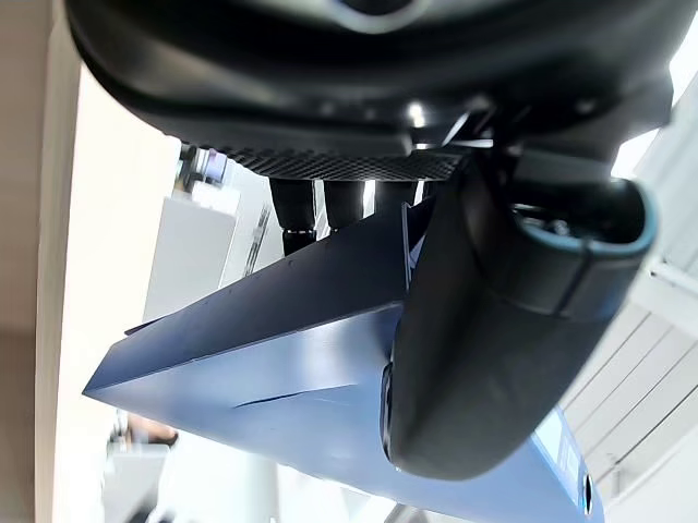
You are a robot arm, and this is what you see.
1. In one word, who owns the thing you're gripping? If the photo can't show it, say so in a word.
Unknown
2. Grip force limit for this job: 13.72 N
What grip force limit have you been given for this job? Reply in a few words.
13.72 N
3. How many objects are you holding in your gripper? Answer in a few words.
Just one
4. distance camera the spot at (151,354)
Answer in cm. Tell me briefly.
The camera is separated from the spot at (151,354) by 17.3 centimeters.
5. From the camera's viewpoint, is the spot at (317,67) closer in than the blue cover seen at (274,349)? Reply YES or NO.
YES.
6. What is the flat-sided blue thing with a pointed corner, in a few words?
Looks like a box or folder
